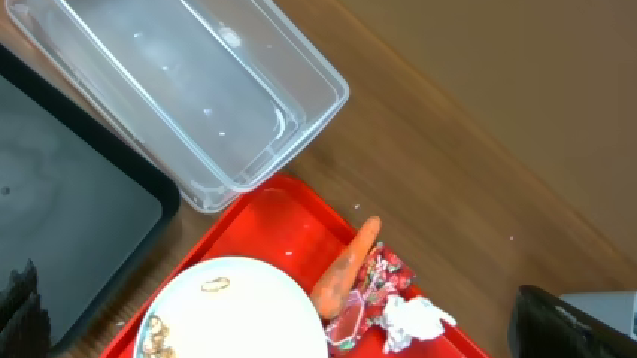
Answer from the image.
up/down move to align with the plate located at 240,333 (tool frame): 29.5 cm down
TCP lateral offset to the plate located at 240,333: 3.6 cm to the left
